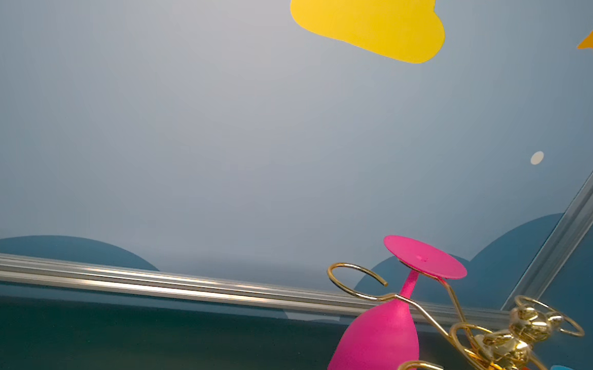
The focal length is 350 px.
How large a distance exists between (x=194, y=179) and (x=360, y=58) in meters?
0.305

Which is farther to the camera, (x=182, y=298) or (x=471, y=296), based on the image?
(x=471, y=296)

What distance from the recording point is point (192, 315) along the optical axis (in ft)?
1.878

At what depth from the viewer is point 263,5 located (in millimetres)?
499

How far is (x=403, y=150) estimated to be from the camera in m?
0.669

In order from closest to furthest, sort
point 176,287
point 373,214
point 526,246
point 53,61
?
point 53,61, point 176,287, point 373,214, point 526,246

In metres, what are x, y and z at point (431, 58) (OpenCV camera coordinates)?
(0.195, -0.175, 0.624)

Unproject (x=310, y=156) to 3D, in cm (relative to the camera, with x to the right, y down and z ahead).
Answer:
(1.7, -3.9, 60.7)

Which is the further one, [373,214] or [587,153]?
[587,153]

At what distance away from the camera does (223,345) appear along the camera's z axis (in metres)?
0.542

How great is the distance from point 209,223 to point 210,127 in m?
0.155

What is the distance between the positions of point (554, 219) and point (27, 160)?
3.301 feet

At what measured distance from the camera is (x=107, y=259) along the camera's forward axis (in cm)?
53.3

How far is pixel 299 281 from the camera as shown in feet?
2.289

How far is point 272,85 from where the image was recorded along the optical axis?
0.541 metres

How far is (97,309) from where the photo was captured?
49.5 centimetres

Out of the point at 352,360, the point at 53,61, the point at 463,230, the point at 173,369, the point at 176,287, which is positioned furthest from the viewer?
the point at 463,230

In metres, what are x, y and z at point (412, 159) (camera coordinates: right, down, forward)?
(0.191, -0.035, 0.683)

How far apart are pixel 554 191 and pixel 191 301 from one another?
29.25 inches

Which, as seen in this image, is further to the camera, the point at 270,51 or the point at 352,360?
the point at 270,51

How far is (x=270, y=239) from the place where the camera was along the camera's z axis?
2.095 ft

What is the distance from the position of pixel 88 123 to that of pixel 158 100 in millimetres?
105

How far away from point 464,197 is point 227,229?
0.459 m
